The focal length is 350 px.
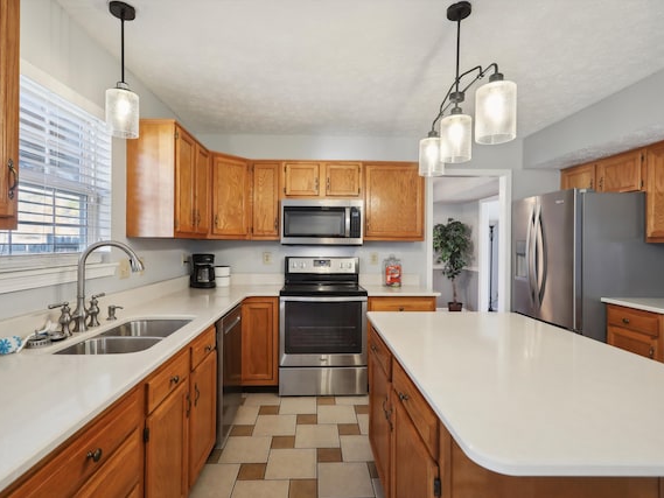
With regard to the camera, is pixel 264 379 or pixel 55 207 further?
pixel 264 379

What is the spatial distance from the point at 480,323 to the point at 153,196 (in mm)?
2097

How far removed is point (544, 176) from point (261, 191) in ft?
9.68

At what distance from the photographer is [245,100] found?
8.98ft

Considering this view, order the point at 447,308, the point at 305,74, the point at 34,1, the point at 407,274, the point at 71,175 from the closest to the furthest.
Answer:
the point at 34,1
the point at 71,175
the point at 305,74
the point at 407,274
the point at 447,308

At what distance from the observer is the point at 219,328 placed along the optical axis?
7.07ft

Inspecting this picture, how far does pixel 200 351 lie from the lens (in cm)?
180

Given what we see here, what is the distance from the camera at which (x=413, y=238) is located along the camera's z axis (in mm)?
3380

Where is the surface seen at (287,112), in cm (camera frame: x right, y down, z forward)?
(-38, -117, 295)

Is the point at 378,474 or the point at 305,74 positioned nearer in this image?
the point at 378,474

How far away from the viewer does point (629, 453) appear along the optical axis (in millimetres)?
665

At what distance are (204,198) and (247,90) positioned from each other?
939 millimetres

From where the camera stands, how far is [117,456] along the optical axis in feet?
3.38

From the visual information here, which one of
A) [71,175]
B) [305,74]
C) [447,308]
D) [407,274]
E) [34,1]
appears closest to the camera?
[34,1]

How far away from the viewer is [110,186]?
2.06 meters

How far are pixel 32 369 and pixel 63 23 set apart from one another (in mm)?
1642

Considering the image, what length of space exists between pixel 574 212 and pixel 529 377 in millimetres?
2300

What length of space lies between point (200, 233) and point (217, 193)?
0.52 m

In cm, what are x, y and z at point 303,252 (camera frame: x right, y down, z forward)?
(-30, 4, 362)

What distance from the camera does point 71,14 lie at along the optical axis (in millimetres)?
1729

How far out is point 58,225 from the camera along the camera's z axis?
5.62 ft

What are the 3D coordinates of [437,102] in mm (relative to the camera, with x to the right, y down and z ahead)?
(826, -1161, 2734)

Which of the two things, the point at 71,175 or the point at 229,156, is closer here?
the point at 71,175
